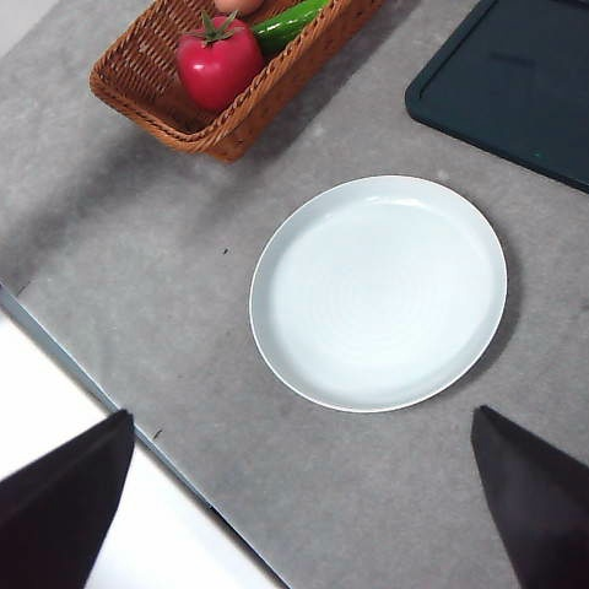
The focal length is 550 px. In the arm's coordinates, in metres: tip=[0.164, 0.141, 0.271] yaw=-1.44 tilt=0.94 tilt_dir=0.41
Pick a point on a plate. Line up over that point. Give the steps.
Plate: at (379, 287)
Where the gripper would land: (450, 541)
Offset right in the image ≈ -0.027 m
Offset up in the image ≈ 0.170 m
Image right, in the arm's axes = (cos(yaw), sin(yaw)) = (cos(-1.44), sin(-1.44)) = (0.130, -0.991)
Image up, in the arm's axes = (-sin(yaw), cos(yaw)) = (0.991, 0.130)
Move = offset right * image right + offset up * image up = -0.027 * (0.130, -0.991) + 0.170 * (0.991, 0.130) = (0.165, 0.049) m
Target = tip + move = (0.164, 0.141) + (0.165, 0.049) = (0.329, 0.190) m
Length of the move = sqrt(0.165^2 + 0.049^2) = 0.172 m
Lined up already (within 0.02 m)? 0.172 >= 0.02, so no
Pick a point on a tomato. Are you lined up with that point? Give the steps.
Tomato: at (217, 55)
Where the gripper would land: (450, 541)
Offset right in the image ≈ -0.129 m
Offset up in the image ≈ 0.360 m
Image right, in the arm's axes = (cos(yaw), sin(yaw)) = (cos(-1.44), sin(-1.44)) = (0.130, -0.991)
Image up, in the arm's axes = (-sin(yaw), cos(yaw)) = (0.991, 0.130)
Move = offset right * image right + offset up * image up = -0.129 * (0.130, -0.991) + 0.360 * (0.991, 0.130) = (0.340, 0.175) m
Target = tip + move = (0.164, 0.141) + (0.340, 0.175) = (0.504, 0.316) m
Length of the move = sqrt(0.340^2 + 0.175^2) = 0.382 m
Lined up (within 0.02 m)? 0.382 >= 0.02, so no
